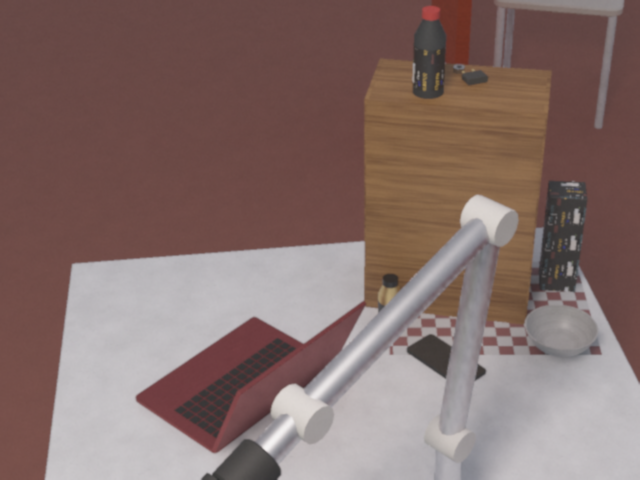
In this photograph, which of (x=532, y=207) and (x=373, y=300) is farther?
(x=373, y=300)

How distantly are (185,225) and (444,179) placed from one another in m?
1.72

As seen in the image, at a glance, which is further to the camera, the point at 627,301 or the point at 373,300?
the point at 627,301

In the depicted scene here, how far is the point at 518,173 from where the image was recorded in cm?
200.7

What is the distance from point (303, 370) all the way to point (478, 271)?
51.8cm

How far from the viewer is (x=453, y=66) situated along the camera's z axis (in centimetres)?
209.2

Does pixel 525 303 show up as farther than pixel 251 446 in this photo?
Yes

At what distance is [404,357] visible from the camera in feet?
6.94

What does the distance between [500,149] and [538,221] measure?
167.5 centimetres

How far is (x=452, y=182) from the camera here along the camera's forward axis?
80.51 inches

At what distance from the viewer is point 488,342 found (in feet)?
7.04

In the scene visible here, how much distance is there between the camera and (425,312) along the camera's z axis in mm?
2221

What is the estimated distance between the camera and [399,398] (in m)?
2.02

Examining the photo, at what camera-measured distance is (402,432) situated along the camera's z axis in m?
1.95

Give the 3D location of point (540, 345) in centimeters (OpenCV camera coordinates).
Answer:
(40.3, 19.3, 207.5)

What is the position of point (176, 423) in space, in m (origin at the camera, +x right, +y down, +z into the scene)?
(-0.248, 0.317, 1.964)

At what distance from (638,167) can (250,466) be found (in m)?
2.86
